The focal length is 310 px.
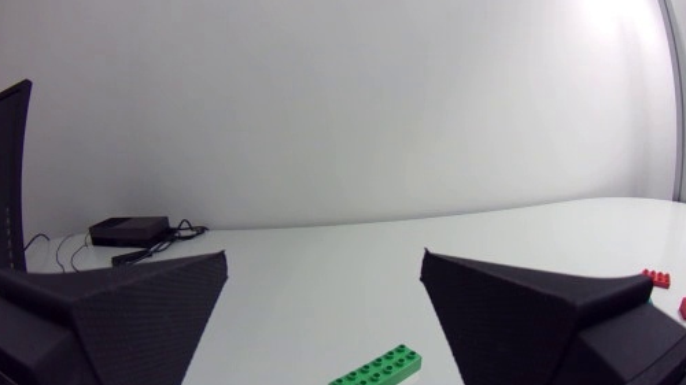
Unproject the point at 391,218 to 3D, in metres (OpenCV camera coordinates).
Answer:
(0.129, 0.069, 0.816)

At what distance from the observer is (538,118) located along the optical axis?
2.452 ft

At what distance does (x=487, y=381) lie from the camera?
0.073 metres

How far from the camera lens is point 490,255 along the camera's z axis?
53.6cm

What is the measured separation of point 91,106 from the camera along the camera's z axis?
73.2cm

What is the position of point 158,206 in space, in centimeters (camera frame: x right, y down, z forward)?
(-54.9, 4.6, 81.5)

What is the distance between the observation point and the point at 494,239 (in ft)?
1.986

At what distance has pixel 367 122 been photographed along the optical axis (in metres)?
0.758

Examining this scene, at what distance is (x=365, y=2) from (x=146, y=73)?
0.641 meters

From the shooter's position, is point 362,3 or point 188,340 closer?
point 188,340

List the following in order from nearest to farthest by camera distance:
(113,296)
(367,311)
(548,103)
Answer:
(113,296) → (367,311) → (548,103)

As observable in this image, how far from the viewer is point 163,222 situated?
0.757m

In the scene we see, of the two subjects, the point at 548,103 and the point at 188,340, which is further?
the point at 548,103

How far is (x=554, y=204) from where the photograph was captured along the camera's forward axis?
763mm

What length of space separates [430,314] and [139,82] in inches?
36.07

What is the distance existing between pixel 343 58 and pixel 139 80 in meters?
0.592

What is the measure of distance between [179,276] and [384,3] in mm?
802

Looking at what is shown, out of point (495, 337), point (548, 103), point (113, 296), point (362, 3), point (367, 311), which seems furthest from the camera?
point (548, 103)

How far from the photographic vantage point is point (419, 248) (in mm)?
608

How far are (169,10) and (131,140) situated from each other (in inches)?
15.88

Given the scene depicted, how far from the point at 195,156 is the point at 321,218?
0.384m

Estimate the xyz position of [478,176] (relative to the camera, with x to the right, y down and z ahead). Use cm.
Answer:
(36.7, -4.1, 78.8)

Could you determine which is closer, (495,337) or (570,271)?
(495,337)
